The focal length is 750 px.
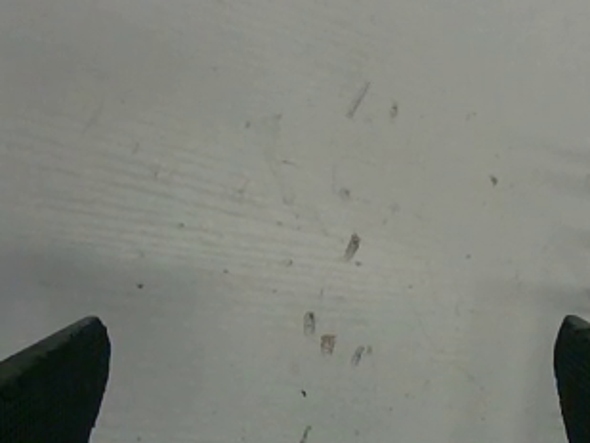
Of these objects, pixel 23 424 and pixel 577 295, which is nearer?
pixel 23 424

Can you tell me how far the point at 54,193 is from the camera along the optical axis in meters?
0.240

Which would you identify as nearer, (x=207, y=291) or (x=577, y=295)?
(x=207, y=291)

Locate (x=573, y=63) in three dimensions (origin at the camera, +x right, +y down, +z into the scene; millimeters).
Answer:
(123, -70, 321)

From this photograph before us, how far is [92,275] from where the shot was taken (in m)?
0.245

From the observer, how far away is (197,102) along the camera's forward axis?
25.7 cm

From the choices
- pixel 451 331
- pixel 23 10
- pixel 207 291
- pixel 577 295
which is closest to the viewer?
pixel 23 10

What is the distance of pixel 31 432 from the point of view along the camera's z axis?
4.75 inches

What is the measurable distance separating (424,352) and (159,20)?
0.158 metres

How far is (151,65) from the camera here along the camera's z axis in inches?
9.90

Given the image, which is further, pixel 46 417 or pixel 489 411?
pixel 489 411

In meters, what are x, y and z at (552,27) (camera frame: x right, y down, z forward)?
(0.112, -0.084, 0.316)

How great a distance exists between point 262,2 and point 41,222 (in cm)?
10.6

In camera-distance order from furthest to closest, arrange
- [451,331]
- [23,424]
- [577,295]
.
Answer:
[577,295] > [451,331] > [23,424]

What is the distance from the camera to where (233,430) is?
0.263 meters

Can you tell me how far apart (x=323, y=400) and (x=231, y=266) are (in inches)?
2.44

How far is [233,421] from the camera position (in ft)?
0.862

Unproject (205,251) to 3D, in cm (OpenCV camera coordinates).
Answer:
(-3.0, 1.0, 25.9)

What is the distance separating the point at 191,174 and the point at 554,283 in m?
0.166

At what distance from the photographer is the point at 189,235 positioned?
0.842 feet

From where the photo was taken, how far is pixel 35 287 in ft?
0.781

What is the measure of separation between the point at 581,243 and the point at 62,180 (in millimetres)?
219

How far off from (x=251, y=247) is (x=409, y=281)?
0.219 feet
